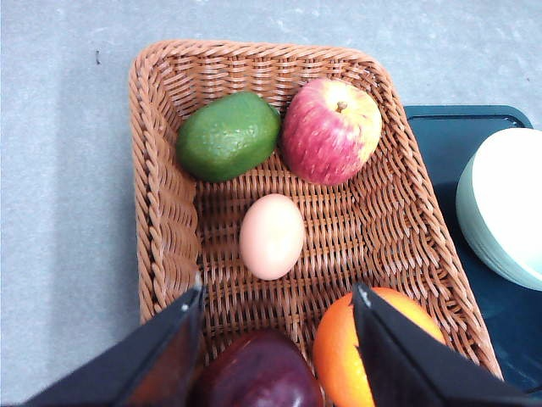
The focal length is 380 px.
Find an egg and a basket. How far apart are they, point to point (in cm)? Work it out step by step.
Egg: pixel (271, 236), depth ≈ 24.7 cm
Basket: pixel (162, 213), depth ≈ 22.5 cm
Difference across the image ≈ 6.5 cm
Depth difference = 24.7 - 22.5 = 2.2 cm
Straight-line distance = sqrt(difference across the image^2 + depth difference^2) = sqrt(6.5^2 + 2.2^2) = 6.9 cm
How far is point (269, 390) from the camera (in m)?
0.189
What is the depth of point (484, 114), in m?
0.403
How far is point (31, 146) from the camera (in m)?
0.287
